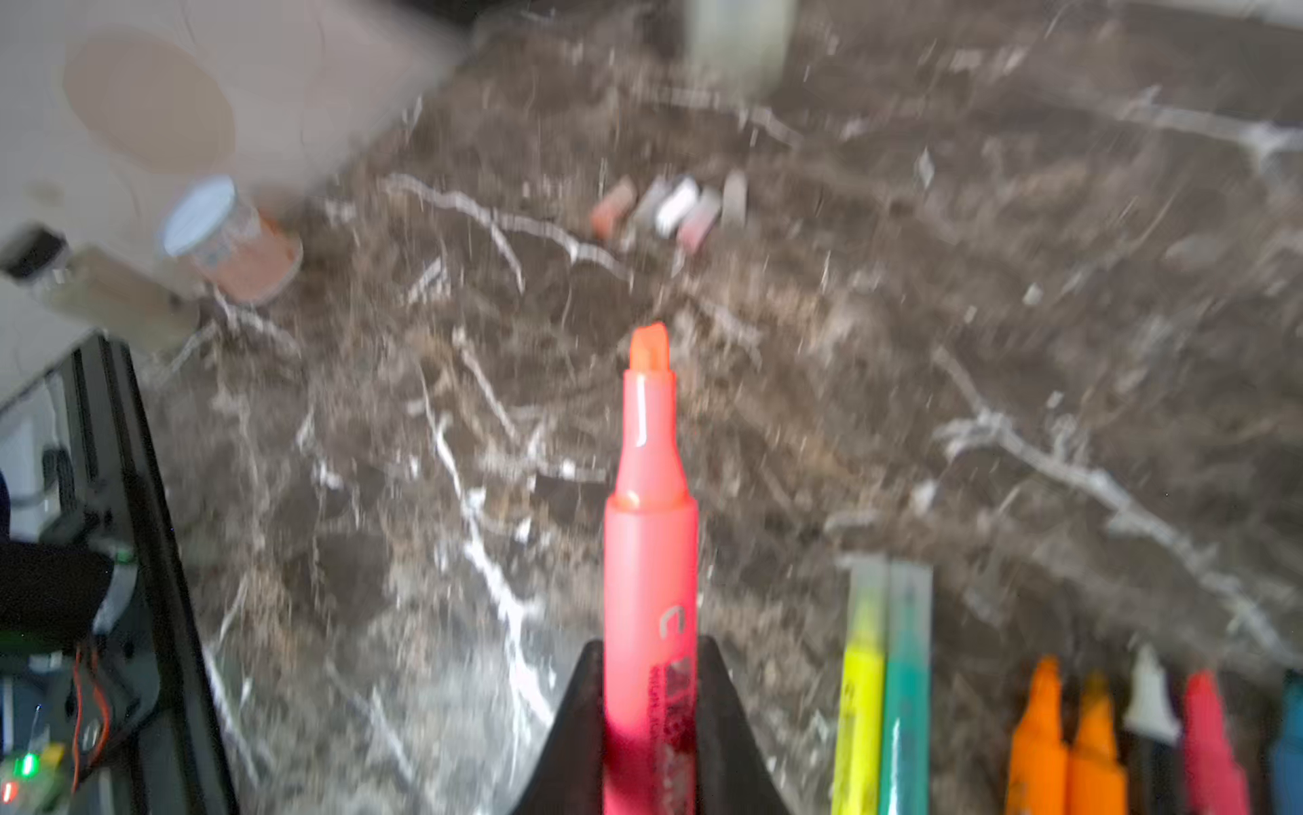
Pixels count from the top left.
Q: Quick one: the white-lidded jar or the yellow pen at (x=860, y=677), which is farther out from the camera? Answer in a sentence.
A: Between the yellow pen at (x=860, y=677) and the white-lidded jar, the object deeper in the scene is the white-lidded jar.
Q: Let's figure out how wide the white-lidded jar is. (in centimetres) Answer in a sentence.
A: For the white-lidded jar, the width is 6.9 cm.
